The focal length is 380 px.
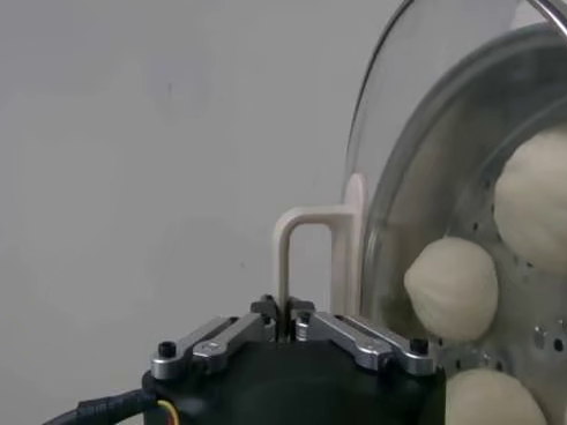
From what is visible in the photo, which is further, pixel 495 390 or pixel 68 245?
pixel 68 245

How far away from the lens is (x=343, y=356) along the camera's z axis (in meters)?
0.161

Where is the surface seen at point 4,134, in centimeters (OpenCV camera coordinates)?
(-37.7, -10.5, 48.6)

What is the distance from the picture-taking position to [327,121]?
52.3cm

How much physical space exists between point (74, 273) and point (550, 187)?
537 millimetres

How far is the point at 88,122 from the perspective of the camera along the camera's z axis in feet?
1.625

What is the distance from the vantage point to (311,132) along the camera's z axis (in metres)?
0.522

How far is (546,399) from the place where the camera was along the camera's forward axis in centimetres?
21.6

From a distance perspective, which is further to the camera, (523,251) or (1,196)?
(1,196)

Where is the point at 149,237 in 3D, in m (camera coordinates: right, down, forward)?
(-0.185, 0.034, 0.513)

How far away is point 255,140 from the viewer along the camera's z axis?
1.690 feet

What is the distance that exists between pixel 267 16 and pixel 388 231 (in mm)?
344

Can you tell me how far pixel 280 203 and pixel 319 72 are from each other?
0.185m

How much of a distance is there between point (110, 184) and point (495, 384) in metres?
0.476

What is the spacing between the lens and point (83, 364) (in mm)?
519

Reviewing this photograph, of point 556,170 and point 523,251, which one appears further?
point 523,251

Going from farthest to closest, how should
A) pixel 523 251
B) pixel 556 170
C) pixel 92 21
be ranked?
1. pixel 92 21
2. pixel 523 251
3. pixel 556 170

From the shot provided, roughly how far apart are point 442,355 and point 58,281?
19.09 inches

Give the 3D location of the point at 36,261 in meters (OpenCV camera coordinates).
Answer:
(-0.344, 0.068, 0.504)

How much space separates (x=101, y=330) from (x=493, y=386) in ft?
1.588

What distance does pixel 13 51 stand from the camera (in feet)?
1.569

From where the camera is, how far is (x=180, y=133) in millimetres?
505

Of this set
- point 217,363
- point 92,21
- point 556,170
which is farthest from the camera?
point 92,21
